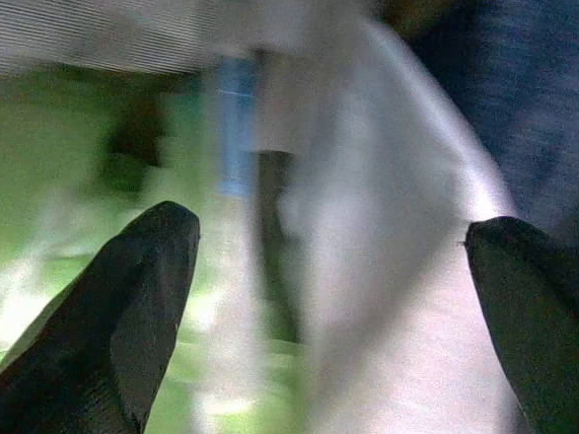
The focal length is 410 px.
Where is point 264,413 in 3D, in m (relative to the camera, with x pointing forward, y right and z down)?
(0.250, -0.015, 0.119)

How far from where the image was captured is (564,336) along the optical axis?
64 mm

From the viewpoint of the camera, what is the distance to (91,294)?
6.3 centimetres

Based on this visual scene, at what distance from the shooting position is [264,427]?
24.8 centimetres

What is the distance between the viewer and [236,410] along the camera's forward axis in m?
0.24

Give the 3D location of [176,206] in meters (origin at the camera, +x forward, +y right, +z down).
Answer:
(0.094, -0.026, -0.002)

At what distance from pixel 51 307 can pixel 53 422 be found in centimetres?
1.7

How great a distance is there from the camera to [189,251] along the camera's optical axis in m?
0.10

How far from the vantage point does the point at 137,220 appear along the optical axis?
0.277 feet

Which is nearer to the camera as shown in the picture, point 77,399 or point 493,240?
point 77,399

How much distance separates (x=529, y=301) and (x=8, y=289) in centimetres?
32.7

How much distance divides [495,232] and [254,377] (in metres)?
0.19

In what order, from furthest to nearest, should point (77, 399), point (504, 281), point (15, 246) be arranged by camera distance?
point (15, 246) → point (504, 281) → point (77, 399)

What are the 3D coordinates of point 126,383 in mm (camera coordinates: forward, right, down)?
(65, -26, 26)

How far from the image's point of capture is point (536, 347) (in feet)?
0.24

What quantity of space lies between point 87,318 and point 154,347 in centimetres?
2.1

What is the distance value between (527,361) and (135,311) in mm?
72

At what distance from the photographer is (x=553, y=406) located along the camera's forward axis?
0.232ft

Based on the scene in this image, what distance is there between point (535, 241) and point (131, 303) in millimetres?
75

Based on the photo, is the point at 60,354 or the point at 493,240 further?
the point at 493,240

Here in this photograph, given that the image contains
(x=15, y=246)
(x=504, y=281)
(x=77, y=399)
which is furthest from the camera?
(x=15, y=246)

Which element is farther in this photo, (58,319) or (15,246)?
(15,246)

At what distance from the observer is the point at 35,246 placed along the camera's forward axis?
0.30 metres
